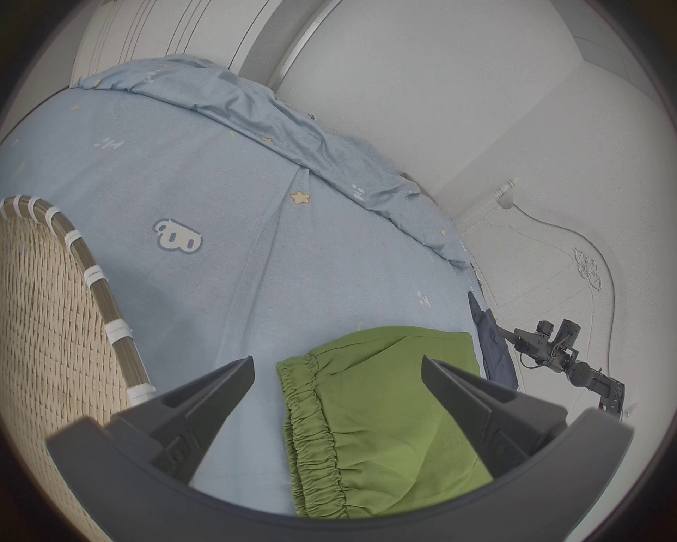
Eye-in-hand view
Is the spot at column 290, row 417 in excess of 4.9cm from the lens?
a. Yes b. No
a. Yes
Please compare the spot at column 488, row 242 and the spot at column 278, row 125 and say which is nearer to the camera.
a. the spot at column 278, row 125 b. the spot at column 488, row 242
a. the spot at column 278, row 125
Depth of the spot at column 329, row 416 from the viewer?
a. 12.4cm b. 54.5cm c. 5.9cm d. 25.9cm
a. 12.4cm
is the spot at column 480, row 280 nearer to camera compared to the spot at column 367, row 260
a. No b. Yes
a. No
Estimate the real-world distance between the spot at column 367, row 260 and the spot at column 488, row 242.
a. 106.0cm b. 197.9cm c. 56.8cm
a. 106.0cm
How far back from the lens is the spot at column 423, row 141?
a. 113.6cm b. 189.7cm
a. 113.6cm
